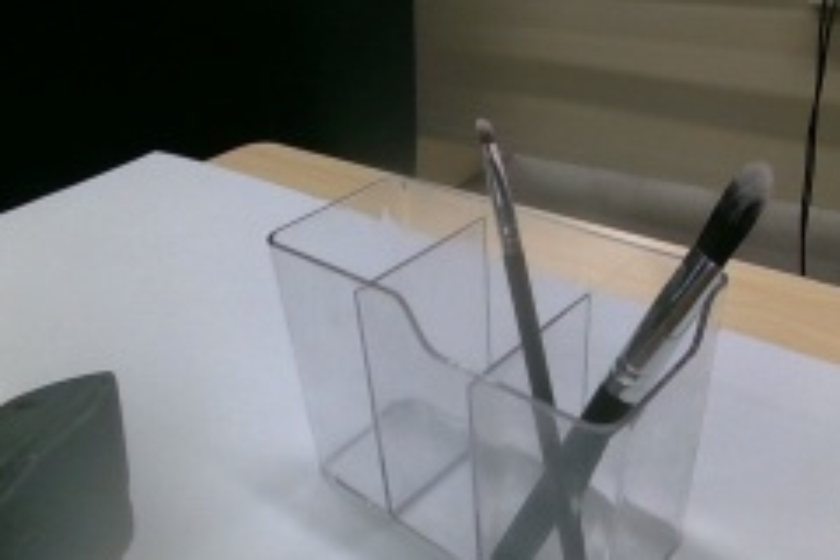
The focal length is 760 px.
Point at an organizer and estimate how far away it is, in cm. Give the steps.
Position in the image: (432, 425)
Edges: (297, 351), (691, 462)
Size in pixels = sqrt((691 - 297)^2 + (462 - 351)^2) = 409 px
Real size ≈ 12.9 cm
Depth = focal length * real size / size in pixels = 760 * 12.9 / 409 = 24.0 cm
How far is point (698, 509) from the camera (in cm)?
26.5
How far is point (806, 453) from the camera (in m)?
0.28
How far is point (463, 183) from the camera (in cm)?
213.5
